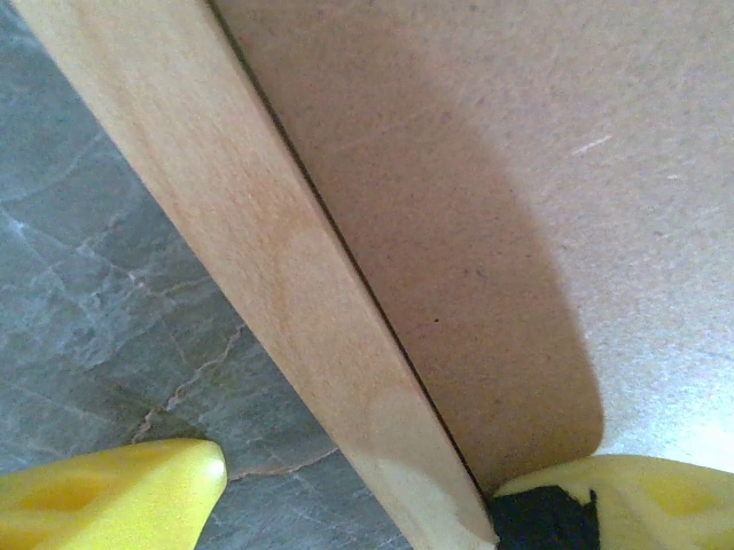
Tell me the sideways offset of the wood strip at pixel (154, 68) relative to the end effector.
2.6 cm left
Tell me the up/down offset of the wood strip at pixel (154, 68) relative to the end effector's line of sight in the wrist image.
7.1 cm up
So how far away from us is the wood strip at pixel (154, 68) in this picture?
About 5.4 cm
